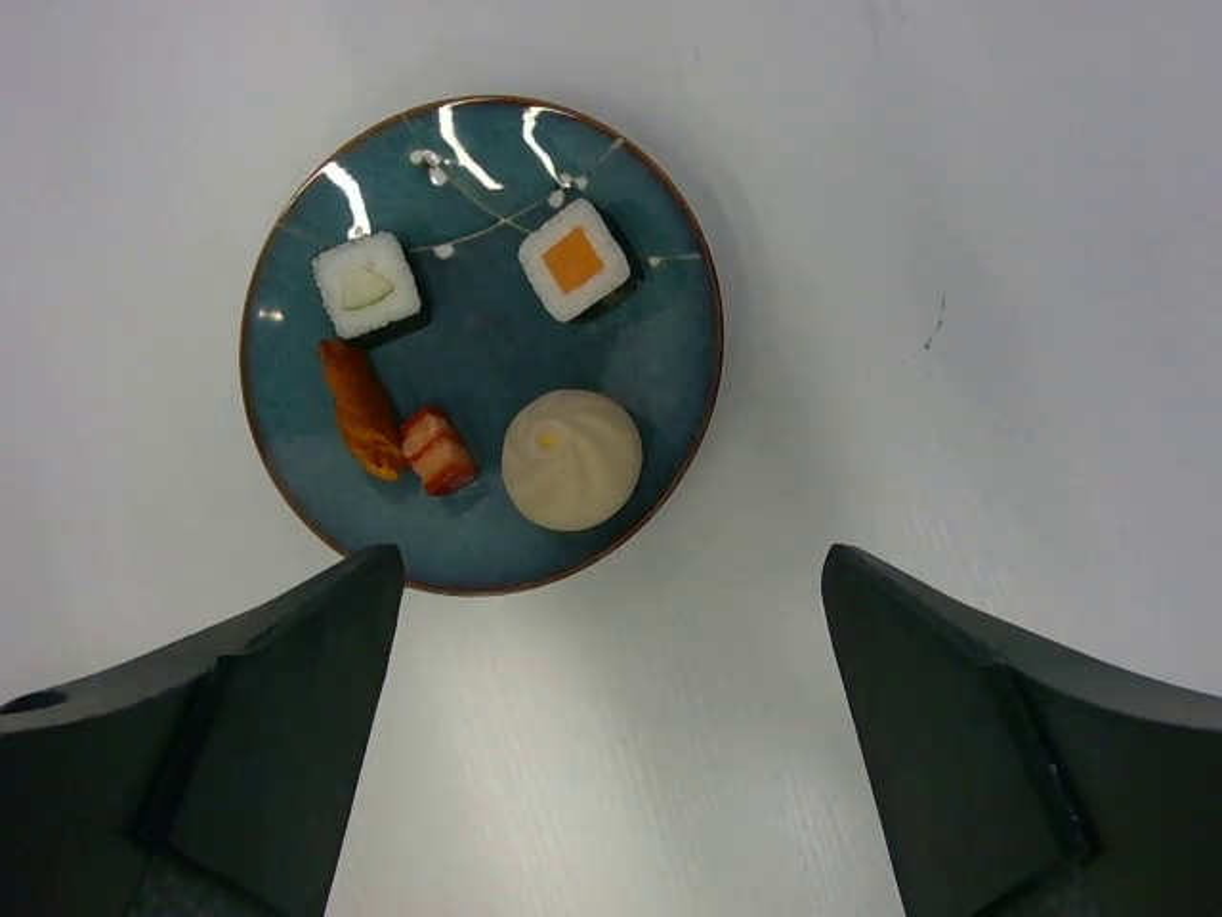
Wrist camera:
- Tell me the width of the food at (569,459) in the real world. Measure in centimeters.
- Maybe 5.5cm.
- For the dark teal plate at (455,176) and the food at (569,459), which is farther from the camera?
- That would be the dark teal plate.
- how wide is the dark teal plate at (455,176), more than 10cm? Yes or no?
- yes
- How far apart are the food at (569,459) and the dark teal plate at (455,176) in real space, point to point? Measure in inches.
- They're about 5.7in apart.
